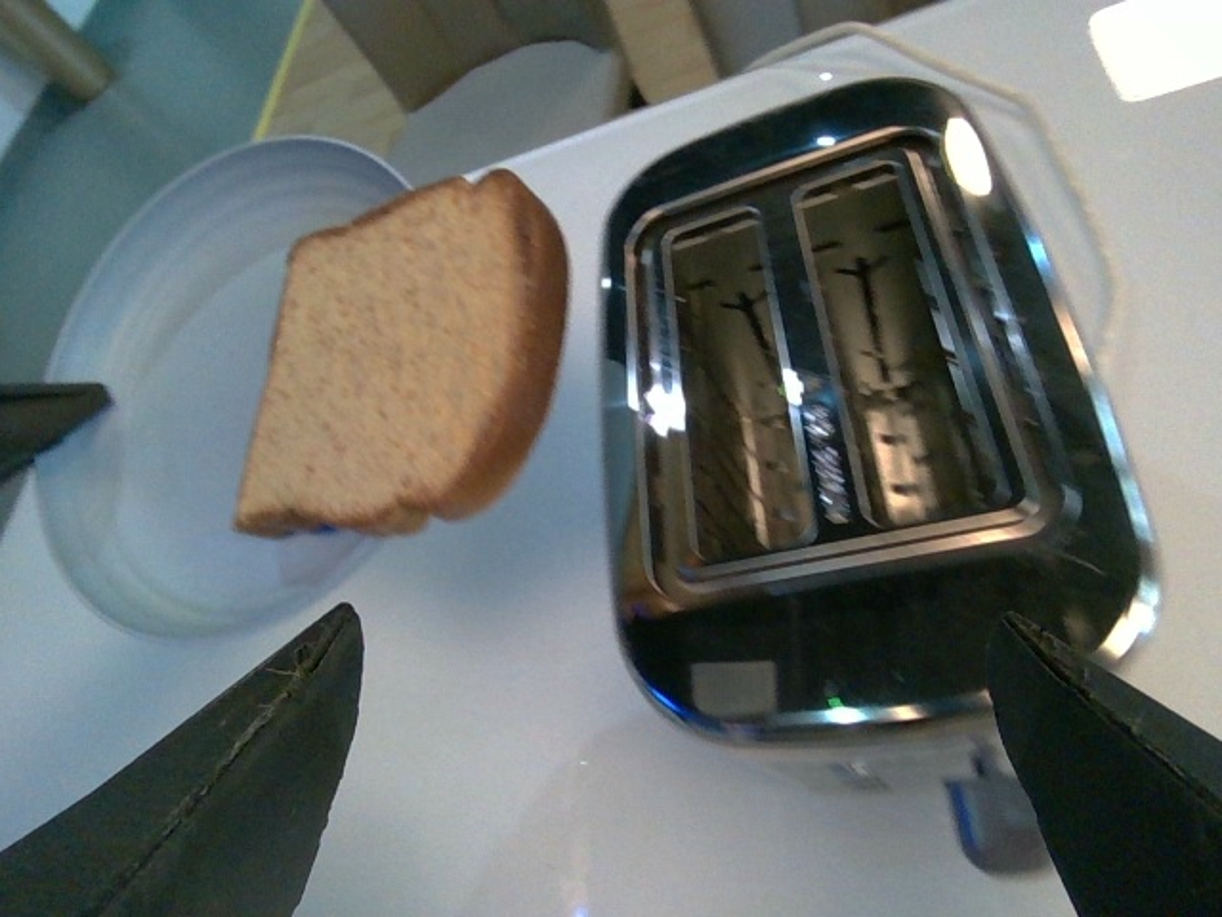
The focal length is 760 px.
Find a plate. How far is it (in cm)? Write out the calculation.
Pixel: (142, 373)
Edge pixels: (191, 634), (237, 149)
Size in the image = sqrt((237 - 191)^2 + (634 - 149)^2) = 487 px
Real size ≈ 19.9 cm
Depth = focal length * real size / size in the image = 760 * 19.9 / 487 = 31.1 cm
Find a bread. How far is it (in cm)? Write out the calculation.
Pixel: (411, 352)
Edge pixels: (374, 535), (453, 178)
Size in the image = sqrt((453 - 374)^2 + (535 - 178)^2) = 366 px
Real size ≈ 11.7 cm
Depth = focal length * real size / size in the image = 760 * 11.7 / 366 = 24.3 cm
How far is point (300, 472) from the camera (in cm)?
25.4
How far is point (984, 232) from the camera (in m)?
0.25
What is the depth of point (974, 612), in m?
0.20
